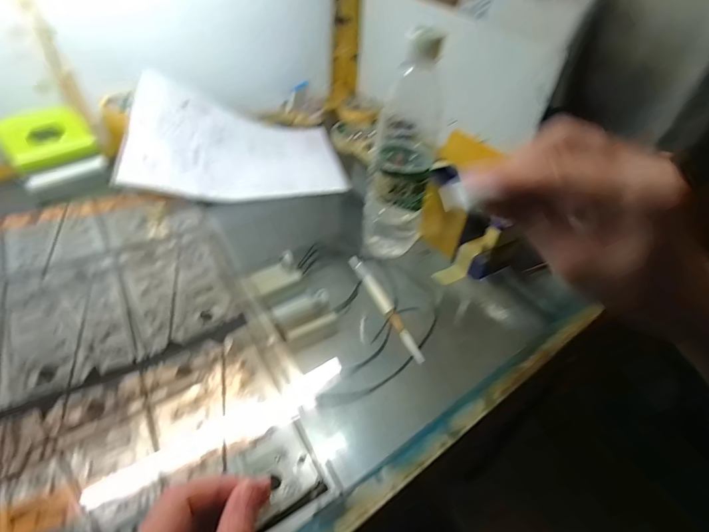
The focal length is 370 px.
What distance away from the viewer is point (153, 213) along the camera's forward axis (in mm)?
477

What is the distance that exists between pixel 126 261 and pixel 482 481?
1222 millimetres

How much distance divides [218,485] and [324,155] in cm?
51.3

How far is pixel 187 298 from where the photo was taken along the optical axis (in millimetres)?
376

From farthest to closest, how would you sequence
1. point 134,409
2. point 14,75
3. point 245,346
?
1. point 14,75
2. point 245,346
3. point 134,409

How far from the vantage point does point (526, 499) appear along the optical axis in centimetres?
111.1

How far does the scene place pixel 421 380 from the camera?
1.720ft

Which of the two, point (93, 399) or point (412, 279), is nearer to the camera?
point (93, 399)

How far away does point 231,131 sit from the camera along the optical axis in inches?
23.59

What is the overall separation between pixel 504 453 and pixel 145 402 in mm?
1156

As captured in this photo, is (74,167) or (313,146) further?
(313,146)

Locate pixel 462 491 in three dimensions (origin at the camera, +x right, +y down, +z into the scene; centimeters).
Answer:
(34.6, 72.4, 119.8)

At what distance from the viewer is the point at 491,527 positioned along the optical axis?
3.728 feet

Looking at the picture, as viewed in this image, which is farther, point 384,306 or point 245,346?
point 384,306

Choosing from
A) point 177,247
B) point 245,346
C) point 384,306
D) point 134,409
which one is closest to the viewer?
point 134,409

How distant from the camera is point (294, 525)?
244 millimetres

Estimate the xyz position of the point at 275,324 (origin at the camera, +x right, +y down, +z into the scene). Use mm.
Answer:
(-76, 55, 356)

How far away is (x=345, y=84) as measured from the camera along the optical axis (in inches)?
31.86

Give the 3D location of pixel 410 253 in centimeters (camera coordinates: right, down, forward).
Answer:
(9.6, -2.2, 64.0)

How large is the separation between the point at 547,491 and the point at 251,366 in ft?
3.691

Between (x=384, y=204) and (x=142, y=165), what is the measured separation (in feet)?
1.066

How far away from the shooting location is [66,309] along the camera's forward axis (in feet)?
1.177

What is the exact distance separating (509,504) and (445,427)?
1092mm
